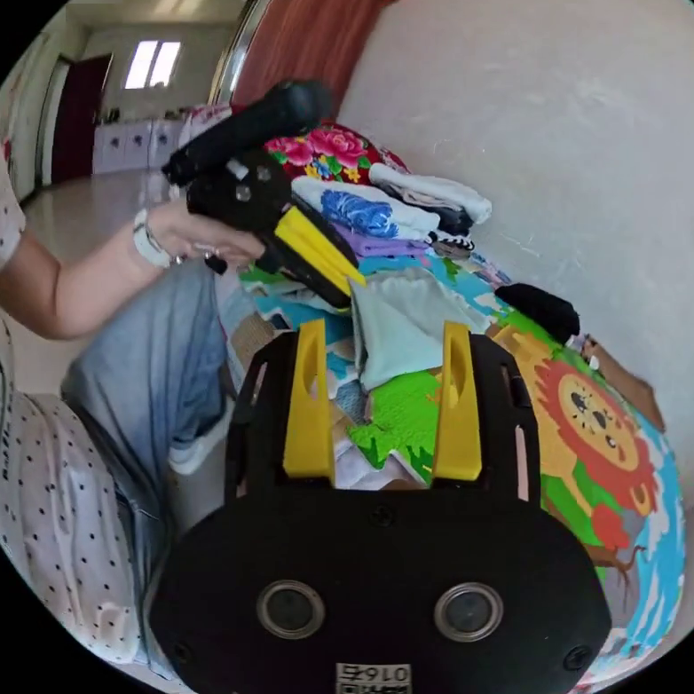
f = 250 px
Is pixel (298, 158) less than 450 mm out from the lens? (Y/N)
N
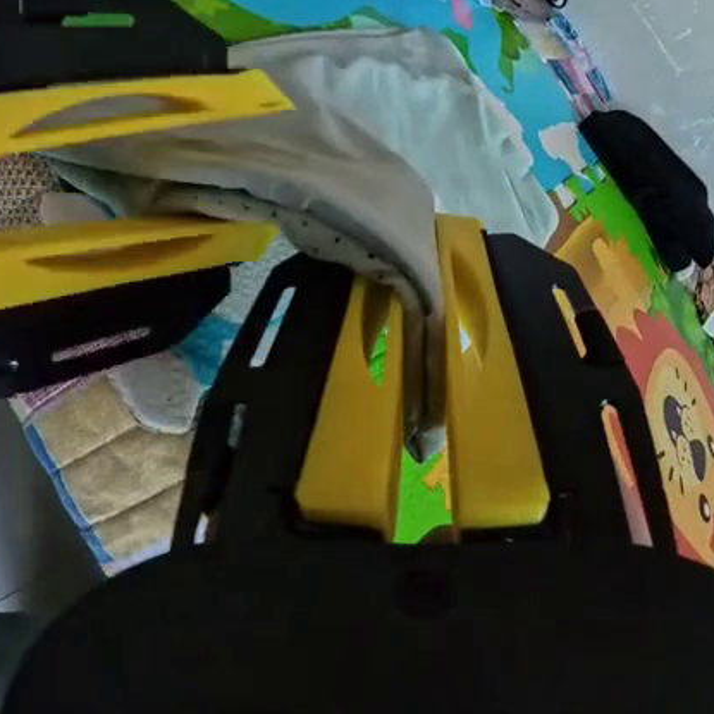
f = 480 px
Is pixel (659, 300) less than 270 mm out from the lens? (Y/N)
N
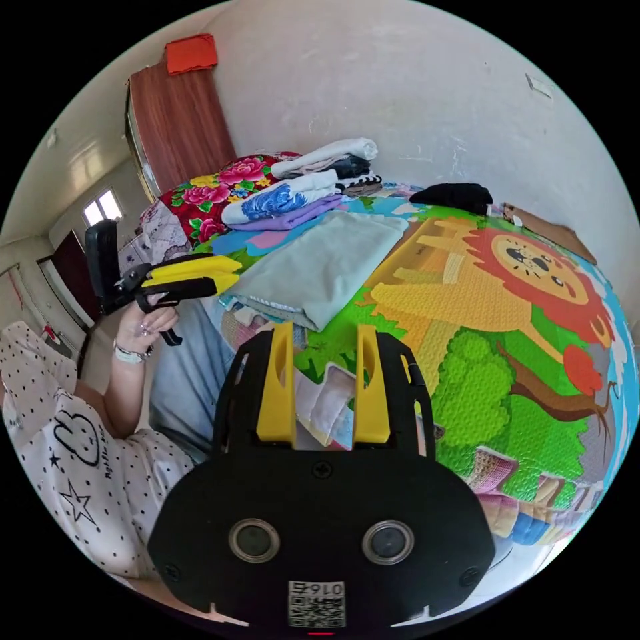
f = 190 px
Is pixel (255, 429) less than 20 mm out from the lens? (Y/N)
N
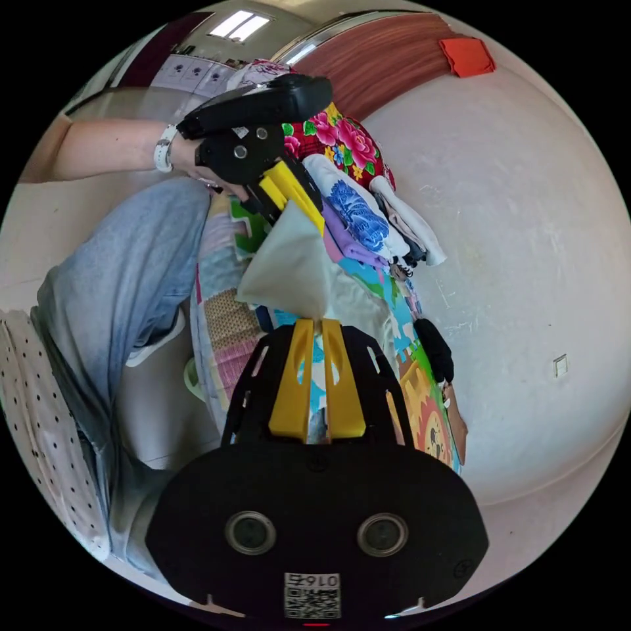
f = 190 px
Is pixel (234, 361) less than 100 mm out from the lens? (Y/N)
N
